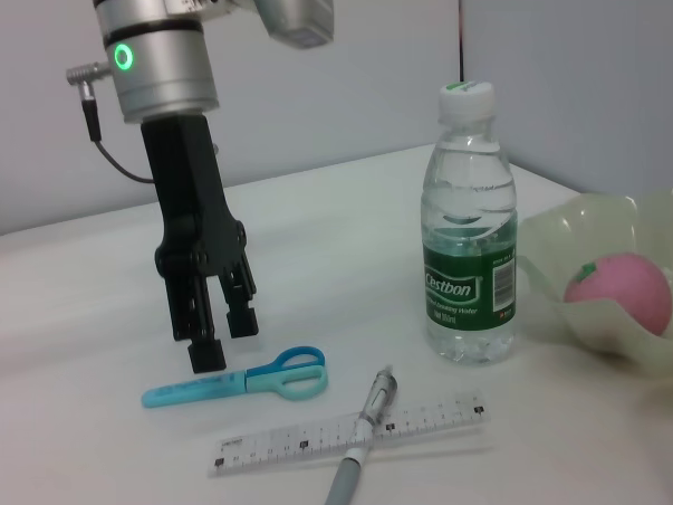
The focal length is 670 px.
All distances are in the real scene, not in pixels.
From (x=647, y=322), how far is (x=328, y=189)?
1.462ft

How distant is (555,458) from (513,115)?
1.771ft

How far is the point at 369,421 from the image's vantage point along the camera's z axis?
1.281 ft

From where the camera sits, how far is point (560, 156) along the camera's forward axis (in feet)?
2.445

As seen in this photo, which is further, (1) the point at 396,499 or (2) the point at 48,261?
(2) the point at 48,261

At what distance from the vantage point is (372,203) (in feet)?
2.434

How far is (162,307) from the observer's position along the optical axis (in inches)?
22.46

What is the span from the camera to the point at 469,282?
419mm

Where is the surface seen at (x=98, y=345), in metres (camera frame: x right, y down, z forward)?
(-0.184, 0.072, 0.525)

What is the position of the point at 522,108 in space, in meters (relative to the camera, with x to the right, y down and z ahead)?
(0.219, -0.169, 0.799)

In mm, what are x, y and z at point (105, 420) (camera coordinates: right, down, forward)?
(-149, 108, 438)

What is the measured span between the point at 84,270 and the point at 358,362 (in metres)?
0.327

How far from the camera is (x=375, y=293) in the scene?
1.818ft

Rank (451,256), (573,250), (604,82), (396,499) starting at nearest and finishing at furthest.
(396,499), (451,256), (573,250), (604,82)

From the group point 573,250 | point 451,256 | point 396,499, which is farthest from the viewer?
point 573,250

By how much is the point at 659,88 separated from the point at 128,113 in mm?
447

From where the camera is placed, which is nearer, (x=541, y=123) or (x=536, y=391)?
(x=536, y=391)

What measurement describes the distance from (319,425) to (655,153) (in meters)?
0.405

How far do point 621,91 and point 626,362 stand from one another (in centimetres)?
30.3

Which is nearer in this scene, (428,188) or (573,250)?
(428,188)

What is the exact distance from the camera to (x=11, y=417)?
45.2 cm

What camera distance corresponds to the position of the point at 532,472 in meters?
0.358

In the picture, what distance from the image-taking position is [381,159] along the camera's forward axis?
888 mm
